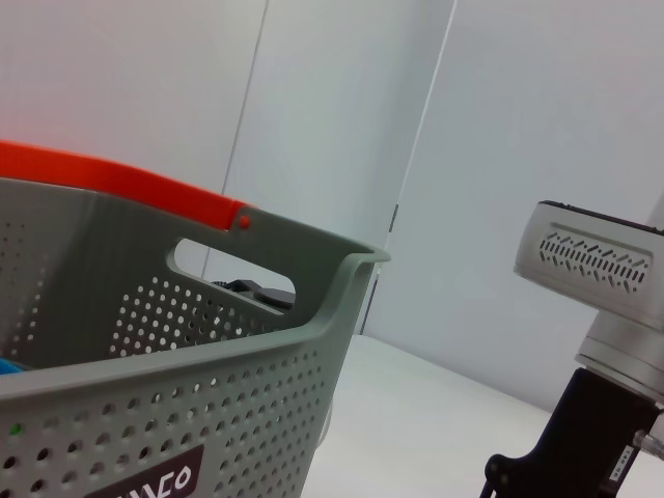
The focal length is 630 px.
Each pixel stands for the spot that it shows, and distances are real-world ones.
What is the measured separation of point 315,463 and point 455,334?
44.3 centimetres

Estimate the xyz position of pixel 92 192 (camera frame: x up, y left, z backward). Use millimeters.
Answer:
(45, 170, -466)

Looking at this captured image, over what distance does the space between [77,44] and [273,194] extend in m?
0.278

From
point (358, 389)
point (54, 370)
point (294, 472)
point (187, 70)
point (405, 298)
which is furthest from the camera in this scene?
point (405, 298)

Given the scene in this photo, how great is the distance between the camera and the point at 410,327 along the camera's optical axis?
94.5 cm

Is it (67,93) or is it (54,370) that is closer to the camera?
(54,370)

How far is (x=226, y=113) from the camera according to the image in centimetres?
59.3

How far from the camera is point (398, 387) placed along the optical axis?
2.521ft

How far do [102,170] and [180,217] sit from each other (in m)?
0.068

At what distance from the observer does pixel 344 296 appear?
310 millimetres

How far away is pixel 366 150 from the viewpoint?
829 millimetres

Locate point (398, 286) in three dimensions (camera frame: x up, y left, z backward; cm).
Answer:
(-5.1, -11.1, -95.3)

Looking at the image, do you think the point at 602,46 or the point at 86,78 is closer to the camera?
the point at 86,78

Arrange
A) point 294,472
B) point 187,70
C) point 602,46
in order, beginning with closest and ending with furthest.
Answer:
1. point 294,472
2. point 187,70
3. point 602,46

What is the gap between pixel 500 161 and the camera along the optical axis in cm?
88.2

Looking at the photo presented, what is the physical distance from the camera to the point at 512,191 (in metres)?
0.876

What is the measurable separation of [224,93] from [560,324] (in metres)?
0.544

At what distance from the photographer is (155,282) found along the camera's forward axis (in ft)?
1.529

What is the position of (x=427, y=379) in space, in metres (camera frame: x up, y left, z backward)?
(-0.166, -0.135, -0.834)

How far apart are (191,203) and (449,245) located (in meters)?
0.537

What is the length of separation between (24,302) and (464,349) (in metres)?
0.625

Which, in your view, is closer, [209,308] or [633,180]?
[209,308]

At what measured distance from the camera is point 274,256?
0.421 meters
